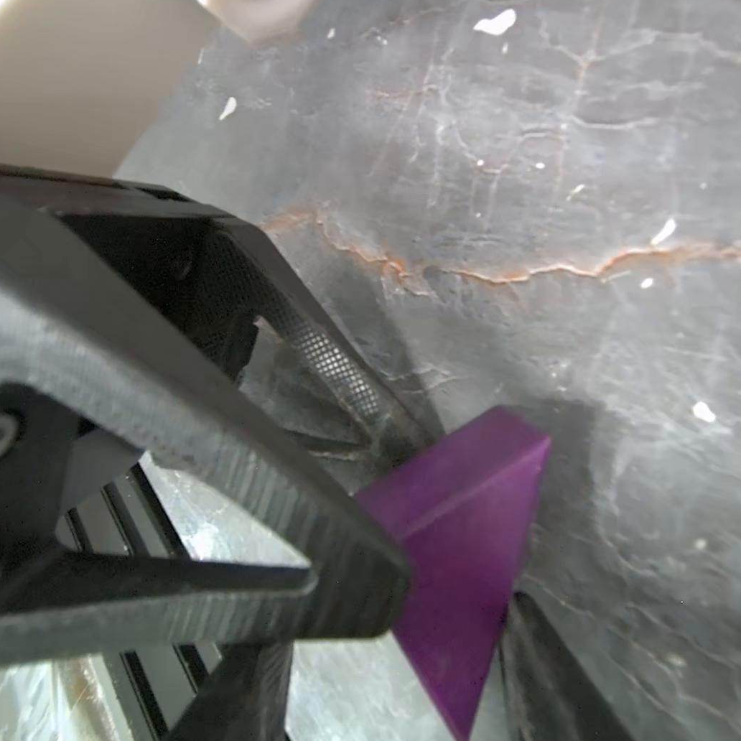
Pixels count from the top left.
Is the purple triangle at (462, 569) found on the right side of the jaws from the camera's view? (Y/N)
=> Y.
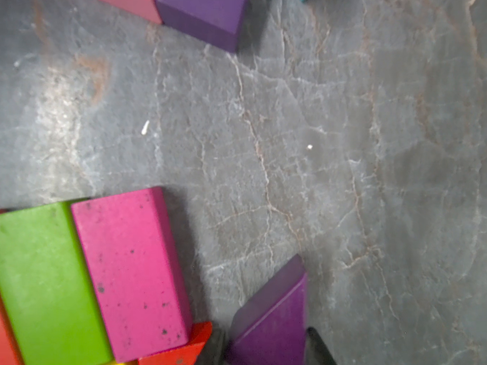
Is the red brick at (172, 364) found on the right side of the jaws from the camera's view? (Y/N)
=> N.
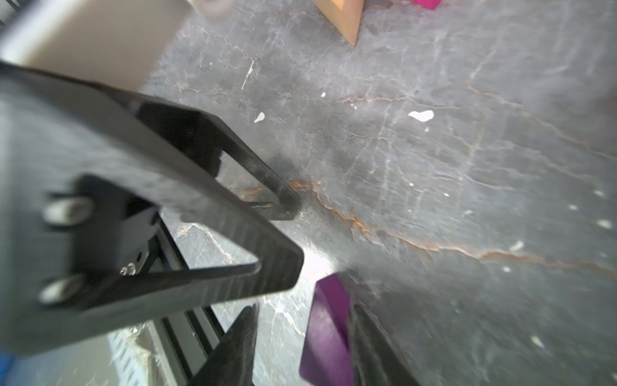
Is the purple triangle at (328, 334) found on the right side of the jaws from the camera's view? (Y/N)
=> Y.
